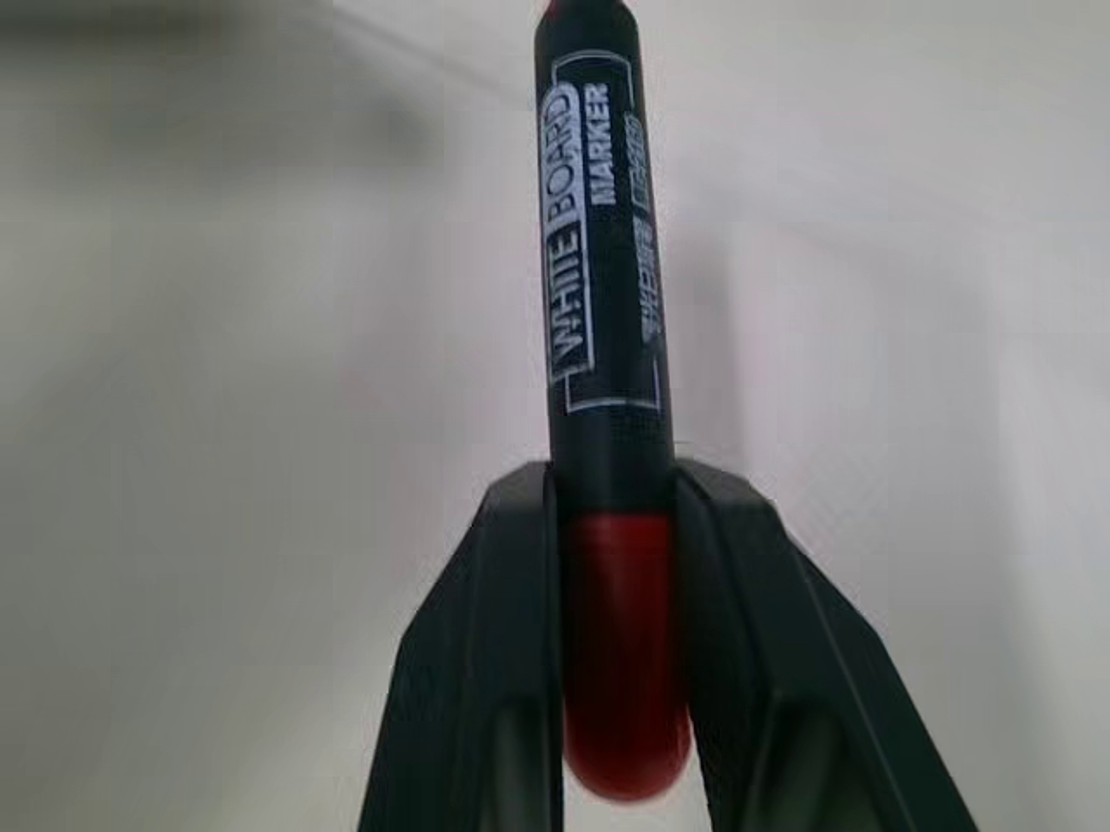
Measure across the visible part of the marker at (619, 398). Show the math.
Physical size ≈ 1.6 cm
Opposite edges: (548, 402), (667, 396)
Size in pixels = √((667 − 548)² + (402 − 396)²) = 119 px
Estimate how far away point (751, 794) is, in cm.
6.3
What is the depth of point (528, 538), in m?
0.072
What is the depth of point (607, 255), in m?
0.092
